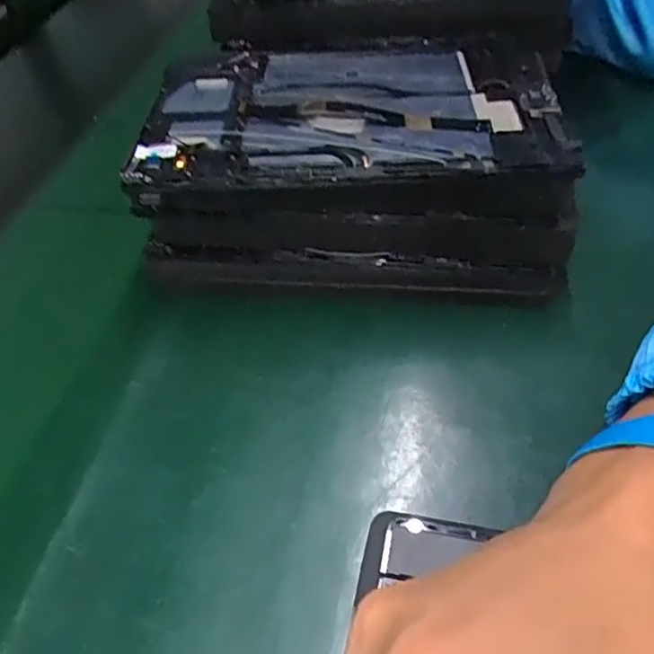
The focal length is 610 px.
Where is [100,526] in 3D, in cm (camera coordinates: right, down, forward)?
(-10.6, 9.4, 28.5)

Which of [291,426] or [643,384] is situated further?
[291,426]

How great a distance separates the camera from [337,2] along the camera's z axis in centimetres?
40.3

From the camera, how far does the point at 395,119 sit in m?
0.347

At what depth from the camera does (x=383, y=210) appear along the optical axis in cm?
33.1

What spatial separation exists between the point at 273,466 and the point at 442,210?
16.1cm

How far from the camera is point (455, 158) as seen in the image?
12.49 inches

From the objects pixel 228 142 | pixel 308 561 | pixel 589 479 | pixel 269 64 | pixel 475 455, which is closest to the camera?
pixel 589 479

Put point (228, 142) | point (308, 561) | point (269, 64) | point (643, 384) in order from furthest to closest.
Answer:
point (269, 64) > point (228, 142) > point (308, 561) > point (643, 384)

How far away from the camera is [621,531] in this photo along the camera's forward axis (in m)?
0.188

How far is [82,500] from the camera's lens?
292 mm

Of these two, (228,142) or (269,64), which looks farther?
(269,64)

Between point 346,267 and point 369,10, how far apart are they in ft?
0.586

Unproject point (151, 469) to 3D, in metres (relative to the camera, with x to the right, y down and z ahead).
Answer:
(-0.088, 0.071, 0.304)

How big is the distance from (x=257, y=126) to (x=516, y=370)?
199 millimetres

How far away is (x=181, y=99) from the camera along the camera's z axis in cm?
37.3

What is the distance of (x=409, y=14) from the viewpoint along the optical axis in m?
0.397

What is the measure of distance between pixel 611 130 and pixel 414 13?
238 millimetres

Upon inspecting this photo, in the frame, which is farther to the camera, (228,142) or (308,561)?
(228,142)

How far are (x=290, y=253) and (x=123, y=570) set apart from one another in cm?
18.8

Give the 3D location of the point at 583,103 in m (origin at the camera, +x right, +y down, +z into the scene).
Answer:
(0.211, -0.184, 0.501)

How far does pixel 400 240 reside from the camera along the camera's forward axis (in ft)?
1.124

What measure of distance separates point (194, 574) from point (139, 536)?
3.3cm
